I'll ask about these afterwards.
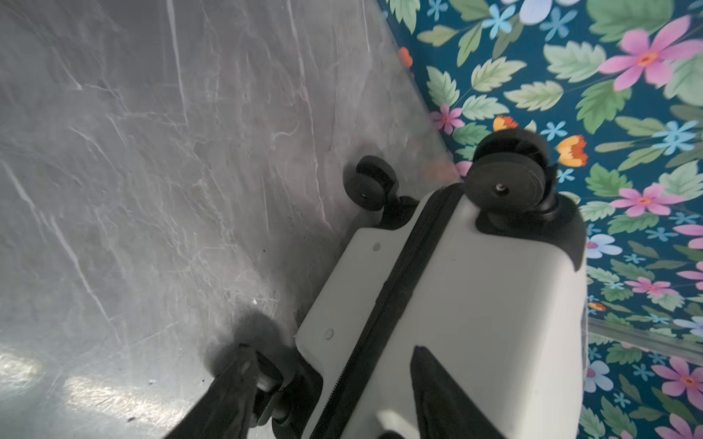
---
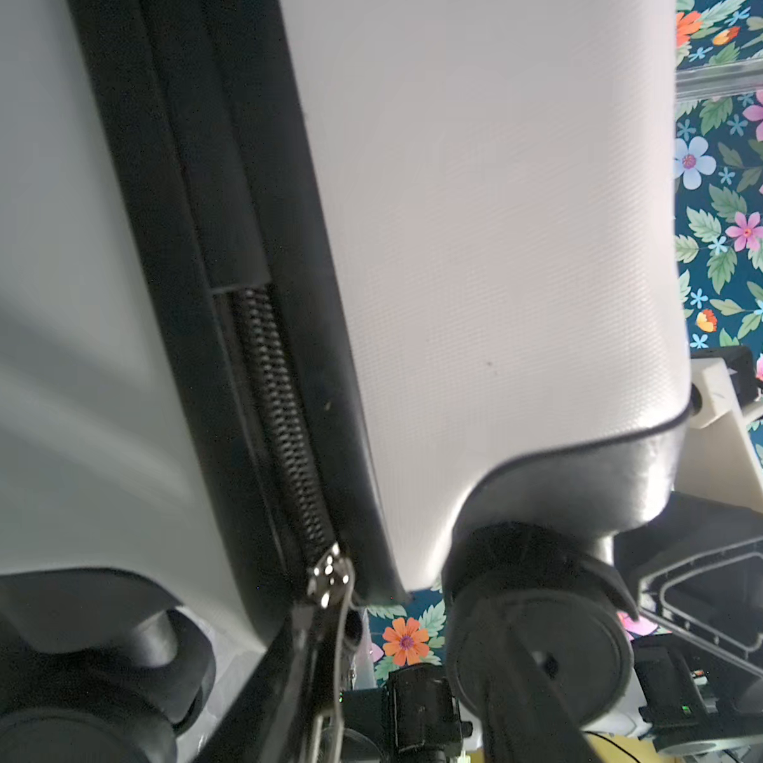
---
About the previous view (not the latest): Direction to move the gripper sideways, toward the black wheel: right.
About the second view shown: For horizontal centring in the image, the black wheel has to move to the right.
